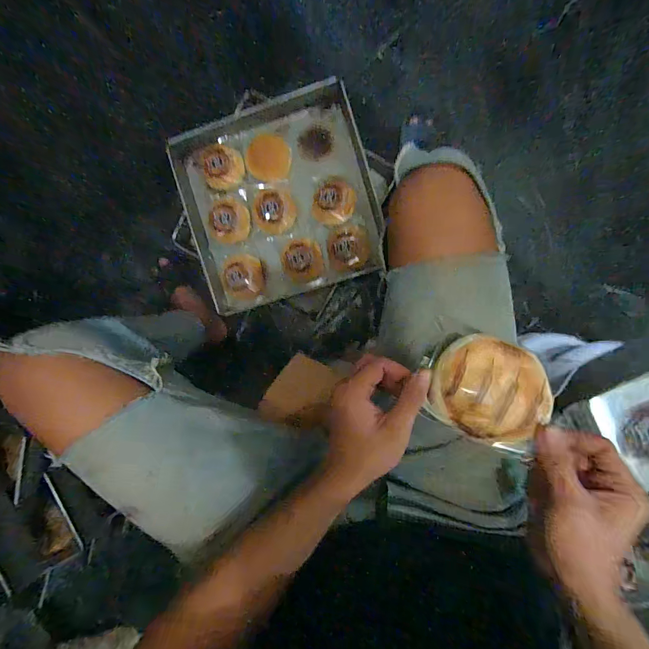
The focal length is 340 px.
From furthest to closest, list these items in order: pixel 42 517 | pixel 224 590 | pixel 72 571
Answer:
pixel 72 571
pixel 42 517
pixel 224 590

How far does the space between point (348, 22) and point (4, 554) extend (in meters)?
1.195

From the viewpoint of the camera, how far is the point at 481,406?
0.310m

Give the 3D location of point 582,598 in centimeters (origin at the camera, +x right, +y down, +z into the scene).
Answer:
(19.7, 20.8, 26.1)

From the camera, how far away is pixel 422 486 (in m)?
0.361

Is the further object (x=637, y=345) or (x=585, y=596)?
(x=637, y=345)

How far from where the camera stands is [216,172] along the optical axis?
2.624 ft

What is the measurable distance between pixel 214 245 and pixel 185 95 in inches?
12.89

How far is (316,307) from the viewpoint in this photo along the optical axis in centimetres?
85.5

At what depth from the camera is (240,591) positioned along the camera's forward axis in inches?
12.39

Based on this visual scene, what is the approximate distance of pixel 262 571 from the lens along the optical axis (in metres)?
0.327

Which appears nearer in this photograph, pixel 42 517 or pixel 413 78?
pixel 42 517

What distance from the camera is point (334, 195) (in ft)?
2.531

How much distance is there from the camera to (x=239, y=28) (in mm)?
740

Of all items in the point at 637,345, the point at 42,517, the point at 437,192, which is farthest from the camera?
the point at 42,517

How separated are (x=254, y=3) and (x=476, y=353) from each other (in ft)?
2.814

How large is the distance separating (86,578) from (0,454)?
0.399 m

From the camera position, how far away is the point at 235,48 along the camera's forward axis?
758mm

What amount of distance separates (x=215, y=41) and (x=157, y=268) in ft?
1.695

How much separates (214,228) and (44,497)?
1.965 ft

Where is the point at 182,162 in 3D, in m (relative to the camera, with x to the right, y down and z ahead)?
(-0.331, -0.379, 0.801)

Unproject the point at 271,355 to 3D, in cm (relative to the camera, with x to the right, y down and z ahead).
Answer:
(-13.7, 8.1, 88.8)

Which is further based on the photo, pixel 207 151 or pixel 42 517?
pixel 207 151
